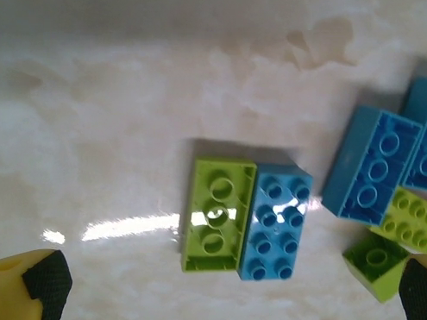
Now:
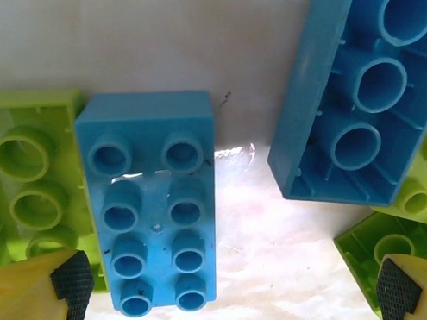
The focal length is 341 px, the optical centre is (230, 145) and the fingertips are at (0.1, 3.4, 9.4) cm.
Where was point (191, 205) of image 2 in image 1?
[301, 218]
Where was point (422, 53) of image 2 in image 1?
[394, 159]
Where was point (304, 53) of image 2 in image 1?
[346, 154]
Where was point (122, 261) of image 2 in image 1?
[263, 245]
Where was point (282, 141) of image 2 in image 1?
[331, 192]
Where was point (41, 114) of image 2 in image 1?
[238, 169]
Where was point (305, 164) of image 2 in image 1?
[344, 203]
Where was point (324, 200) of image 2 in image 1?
[351, 222]
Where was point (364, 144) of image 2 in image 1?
[370, 195]
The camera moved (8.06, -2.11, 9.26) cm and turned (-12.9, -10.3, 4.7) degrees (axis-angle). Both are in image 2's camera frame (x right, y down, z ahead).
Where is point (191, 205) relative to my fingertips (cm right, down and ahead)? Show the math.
Same point in image 1: (301, 218)
Lens distortion: small
With the camera's turn undone = (301, 218) rotated by (12.9, 10.3, -4.7) degrees = (369, 133)
Shift in x = 369 - 191 = 178 px
Pixels from centre = 369 - 230 = 139 px
Depth = (focal length * move right - pixels from centre * move ahead) / shift = (341 * 8.06 - 139 * 9.26) / 178 = (2748.46 - 1287.14) / 178 = 1461.32 / 178 = 8.2 cm
Right of the camera = (x - centre x) * depth / focal length = (191 - 230) * 8.2 / 341 = -0.9 cm
Down from the camera = (y - centre y) * depth / focal length = (205 - 145) * 8.2 / 341 = 1.4 cm
From the fingertips = (right, down, depth) - fingertips = (-0.9, 1.4, 8.2) - (0.1, 3.4, 9.4) = (-1.0, -2.0, -1.2) cm
Would the fingertips close on that exact spot? no
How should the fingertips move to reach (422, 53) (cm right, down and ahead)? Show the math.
Same point in image 1: (394, 159)
Lens distortion: small
With the camera's turn undone = (394, 159) rotated by (12.9, 10.3, -4.7) degrees = (480, 60)
Shift in x = 480 - 422 = 58 px
Pixels from centre = 480 - 230 = 250 px
Depth = (focal length * move right - pixels from centre * move ahead) / shift = (341 * 8.06 - 250 * 9.26) / 58 = (2748.46 - 2315) / 58 = 433.46 / 58 = 7.5 cm
Right of the camera = (x - centre x) * depth / focal length = (422 - 230) * 7.5 / 341 = 4.2 cm
Down from the camera = (y - centre y) * depth / focal length = (53 - 145) * 7.5 / 341 = -2.0 cm
From the fingertips = (right, down, depth) - fingertips = (4.2, -2.0, 7.5) - (0.1, 3.4, 9.4) = (4.1, -5.4, -1.9) cm
Would the fingertips close on that exact spot? no
